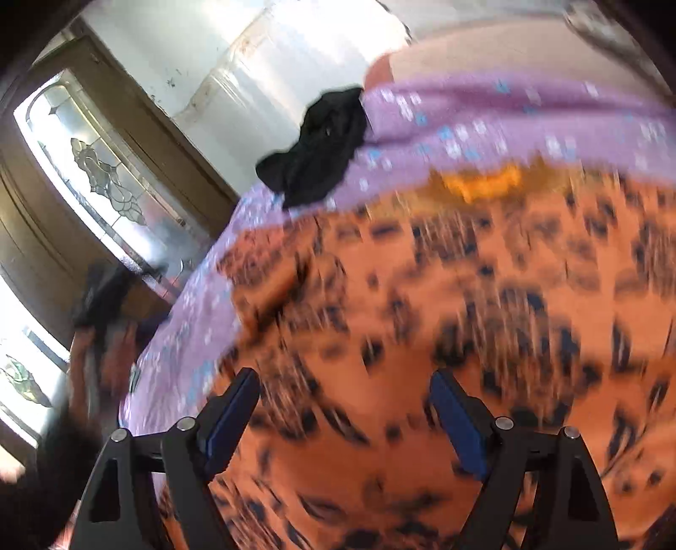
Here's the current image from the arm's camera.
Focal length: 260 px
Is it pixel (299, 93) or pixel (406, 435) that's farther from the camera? Pixel (299, 93).
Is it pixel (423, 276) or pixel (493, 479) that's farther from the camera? Pixel (423, 276).
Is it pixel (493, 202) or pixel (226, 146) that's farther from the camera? Pixel (226, 146).
